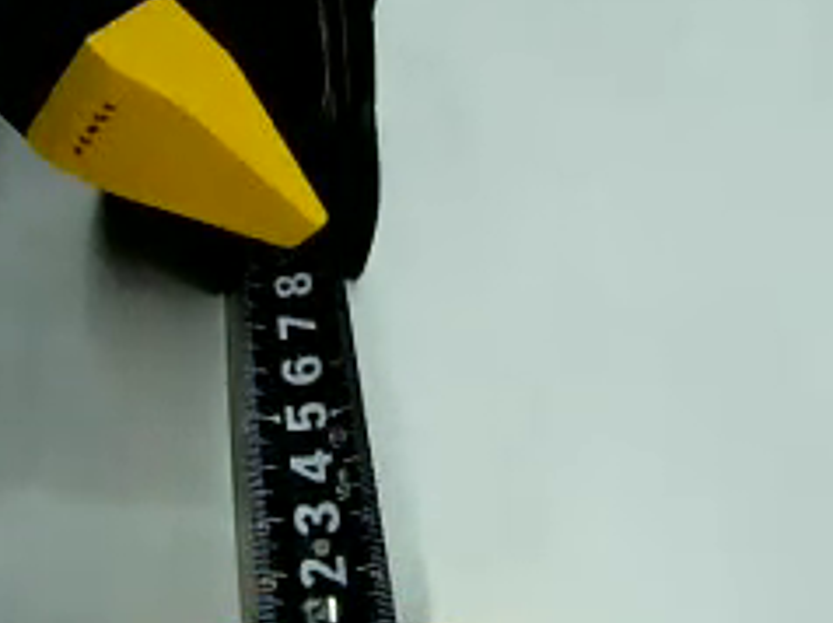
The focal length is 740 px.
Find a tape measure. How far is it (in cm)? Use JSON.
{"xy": [323, 617], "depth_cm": 10.8}
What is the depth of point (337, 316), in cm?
14.8
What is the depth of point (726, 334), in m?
0.159
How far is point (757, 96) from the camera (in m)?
0.200
